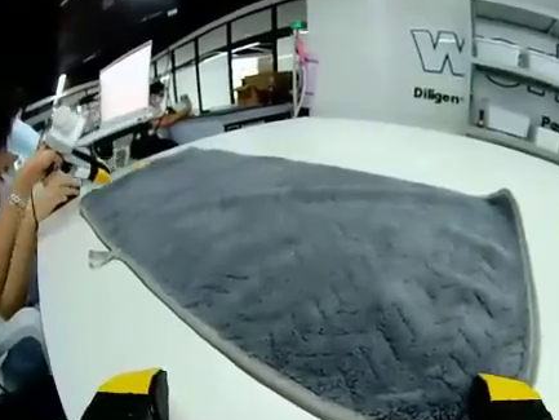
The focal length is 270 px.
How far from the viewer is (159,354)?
0.452 ft

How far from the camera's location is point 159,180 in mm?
482

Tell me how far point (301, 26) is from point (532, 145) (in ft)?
10.593

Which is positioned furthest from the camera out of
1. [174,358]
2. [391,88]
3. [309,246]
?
[391,88]

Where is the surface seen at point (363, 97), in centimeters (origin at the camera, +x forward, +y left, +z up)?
(257.6, -82.5, 119.4)

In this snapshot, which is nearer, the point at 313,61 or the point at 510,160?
the point at 510,160

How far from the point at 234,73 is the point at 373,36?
2.789m

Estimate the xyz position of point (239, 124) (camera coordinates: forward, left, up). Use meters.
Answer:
(2.495, 0.388, 0.814)

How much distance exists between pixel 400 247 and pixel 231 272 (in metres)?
0.138

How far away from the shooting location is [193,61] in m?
4.954

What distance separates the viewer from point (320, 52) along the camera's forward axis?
258.0cm

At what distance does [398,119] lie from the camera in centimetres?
248.6

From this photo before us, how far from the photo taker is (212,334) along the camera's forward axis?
14.9 cm

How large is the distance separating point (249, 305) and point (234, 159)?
40.8 cm

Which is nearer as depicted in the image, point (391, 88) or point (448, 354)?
point (448, 354)

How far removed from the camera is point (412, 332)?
0.129 meters

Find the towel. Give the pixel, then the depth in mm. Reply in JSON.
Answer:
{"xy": [324, 273], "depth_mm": 190}

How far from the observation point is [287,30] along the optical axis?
134.37 inches
